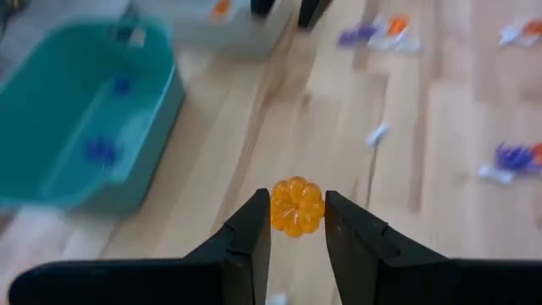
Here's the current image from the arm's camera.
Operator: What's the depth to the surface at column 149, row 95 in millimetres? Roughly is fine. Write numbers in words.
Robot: three hundred thirty-three millimetres
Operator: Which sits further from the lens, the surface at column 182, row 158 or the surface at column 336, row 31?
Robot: the surface at column 336, row 31
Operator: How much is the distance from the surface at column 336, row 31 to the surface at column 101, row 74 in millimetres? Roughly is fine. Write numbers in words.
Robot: three hundred two millimetres
